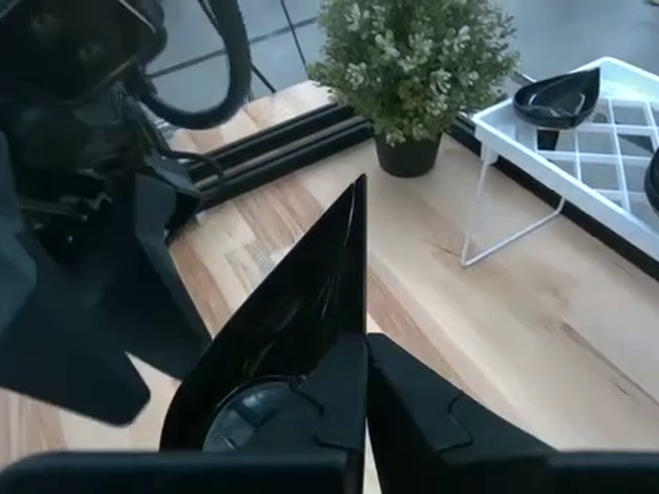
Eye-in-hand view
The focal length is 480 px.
the spot where the white lattice tray near [593, 168] is: what camera-relative move (left/right, up/down, forward/back) gets the glossy black teardrop plate near [553, 103] there?
Answer:
1.3 cm to the right, then 5.0 cm down, then 2.5 cm back.
is the glossy black teardrop plate near [553, 103] too wide for a gripper opening of 8 cm?
Answer:
No.
